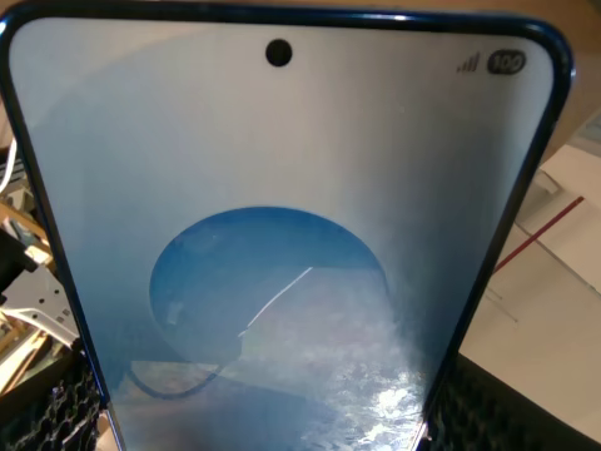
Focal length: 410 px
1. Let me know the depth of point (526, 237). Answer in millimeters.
3321mm
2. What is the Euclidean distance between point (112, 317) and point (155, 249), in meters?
0.020m
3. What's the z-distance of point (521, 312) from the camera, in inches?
124.2in
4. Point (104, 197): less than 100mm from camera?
yes
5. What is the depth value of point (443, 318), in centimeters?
8.5cm
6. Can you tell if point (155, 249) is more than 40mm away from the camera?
yes
